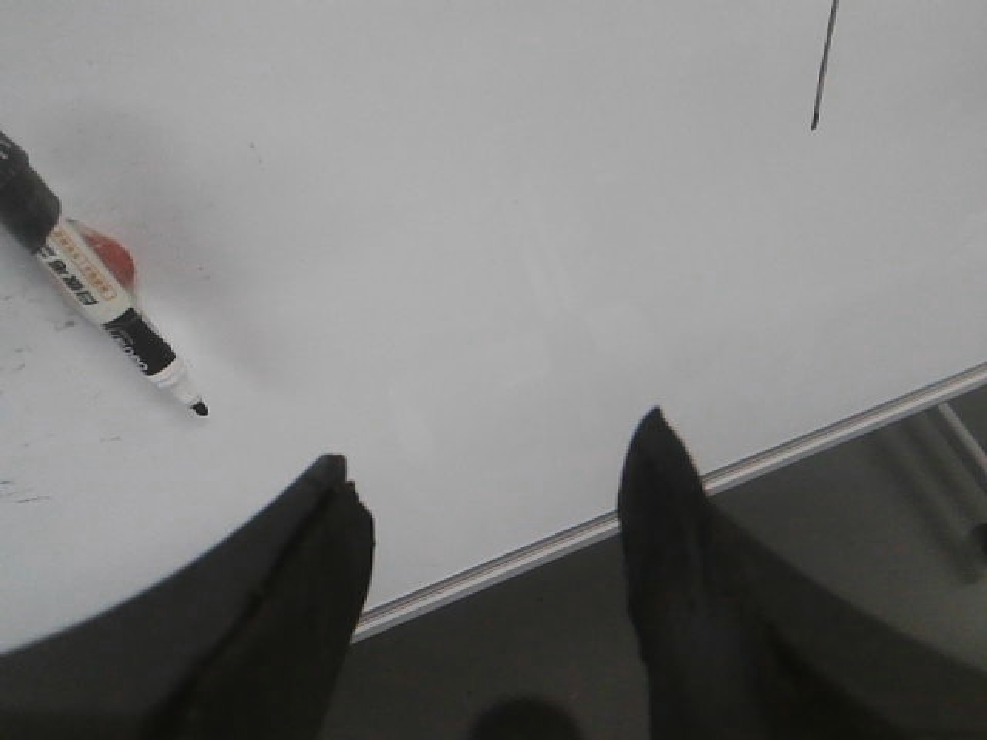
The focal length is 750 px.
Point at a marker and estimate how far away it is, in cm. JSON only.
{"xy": [70, 250], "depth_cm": 27.3}
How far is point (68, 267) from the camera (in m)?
0.275
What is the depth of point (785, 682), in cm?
7.0
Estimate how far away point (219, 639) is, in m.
0.071
